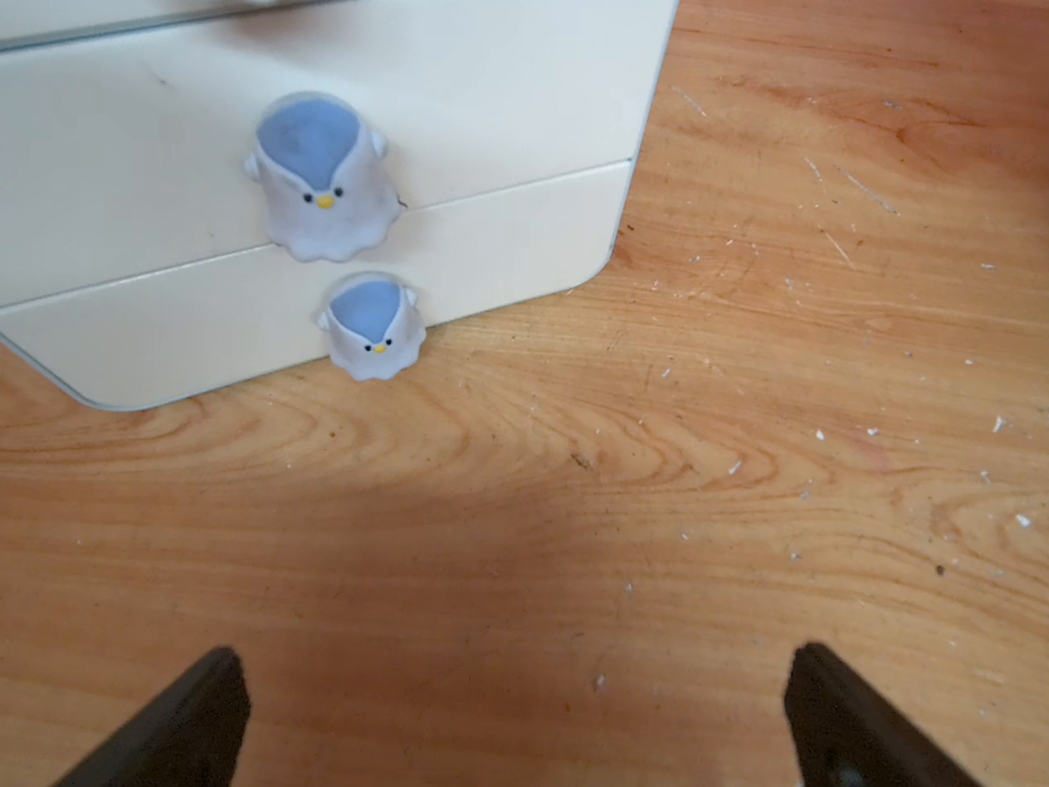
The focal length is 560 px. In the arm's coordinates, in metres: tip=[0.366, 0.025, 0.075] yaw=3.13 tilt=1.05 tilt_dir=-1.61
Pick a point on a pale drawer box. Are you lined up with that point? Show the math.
Pale drawer box: at (223, 178)
Spot straight below the gripper: (504, 699)
Error right in the picture ≈ -0.063 m
Error up in the picture ≈ 0.086 m
Picture right, in the arm's axes = (cos(yaw), sin(yaw)) = (cos(3.13), sin(3.13)) = (-1.000, 0.012)
Picture up, in the arm's axes = (-sin(yaw), cos(yaw)) = (-0.012, -1.000)
Move = error right × picture right + error up × picture up = -0.063 × (-1.000, 0.012) + 0.086 × (-0.012, -1.000) = (0.062, -0.087) m
Goal = tip + move = (0.366, 0.025) + (0.062, -0.087) = (0.428, -0.062) m
Length of the move = √(0.062² + (-0.087)²) = 0.107 m
Lined up (within 0.02 m)? 0.107 ≥ 0.02, so no
